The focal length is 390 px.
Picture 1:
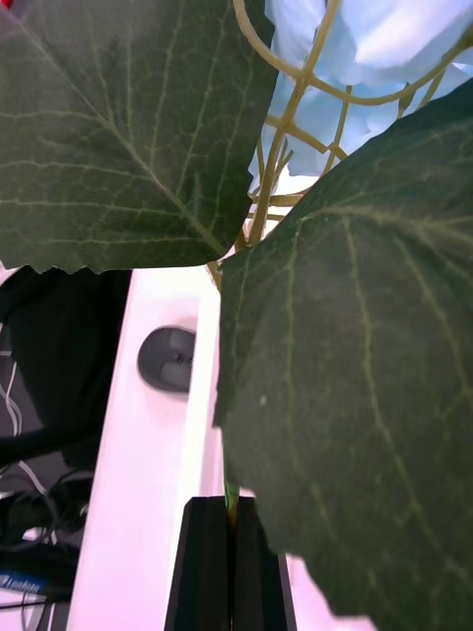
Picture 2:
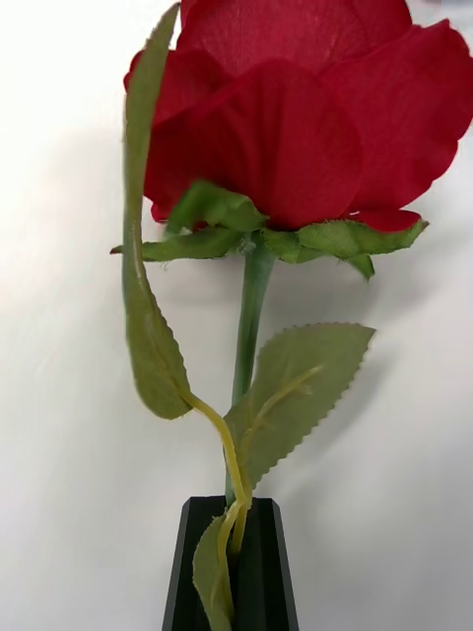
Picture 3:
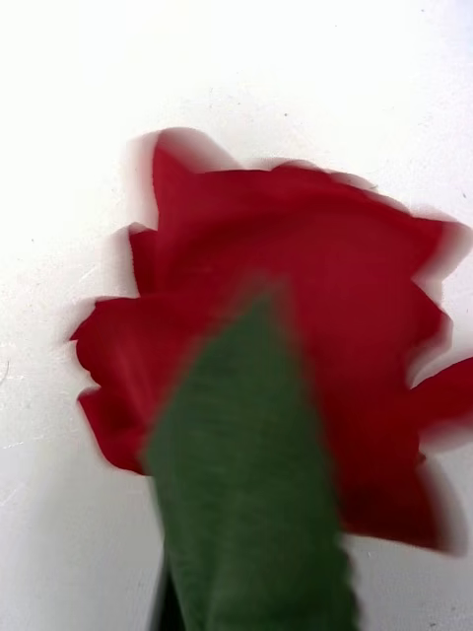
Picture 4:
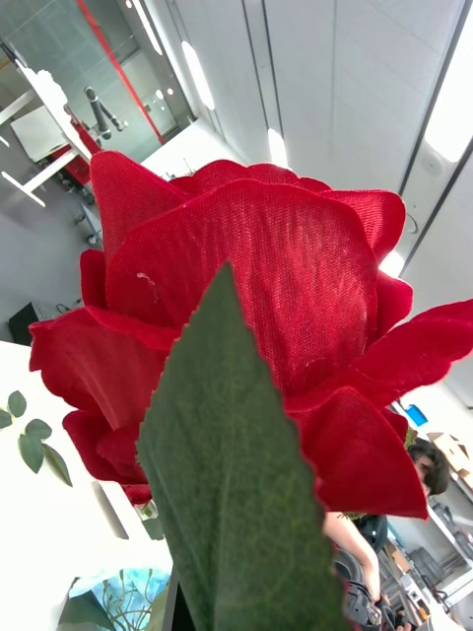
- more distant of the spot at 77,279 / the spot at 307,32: the spot at 77,279
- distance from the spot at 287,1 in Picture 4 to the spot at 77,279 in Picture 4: 119 inches
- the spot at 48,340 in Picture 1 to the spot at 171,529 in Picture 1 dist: 19 inches
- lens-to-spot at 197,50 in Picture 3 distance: 6 inches
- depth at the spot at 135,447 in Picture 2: 5 inches
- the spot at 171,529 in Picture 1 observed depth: 14 inches
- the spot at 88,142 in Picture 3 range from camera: 6 inches
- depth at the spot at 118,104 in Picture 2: 7 inches
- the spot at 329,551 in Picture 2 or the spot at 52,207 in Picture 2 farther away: the spot at 52,207 in Picture 2
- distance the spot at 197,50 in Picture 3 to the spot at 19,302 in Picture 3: 5 inches
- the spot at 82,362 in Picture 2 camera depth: 5 inches
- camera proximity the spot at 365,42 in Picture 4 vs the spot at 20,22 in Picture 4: the spot at 365,42 in Picture 4
